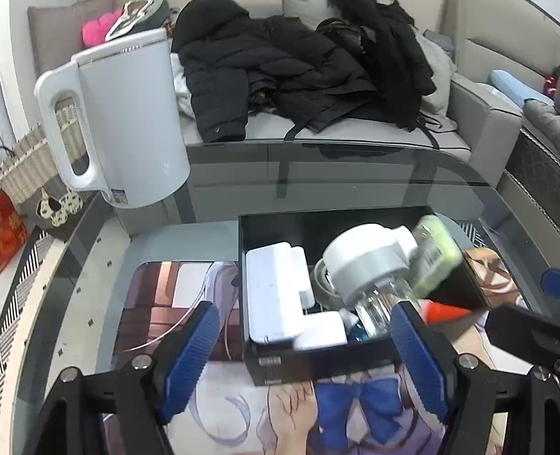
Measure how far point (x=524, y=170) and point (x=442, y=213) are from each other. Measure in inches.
My estimate is 31.0 inches.
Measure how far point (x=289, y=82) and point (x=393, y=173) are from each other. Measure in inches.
My estimate is 18.9 inches.
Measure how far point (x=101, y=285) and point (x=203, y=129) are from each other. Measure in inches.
My estimate is 19.9 inches.
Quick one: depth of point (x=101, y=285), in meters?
0.253 meters from the camera.
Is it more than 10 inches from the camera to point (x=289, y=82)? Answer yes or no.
yes
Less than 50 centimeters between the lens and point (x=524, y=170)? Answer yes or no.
no
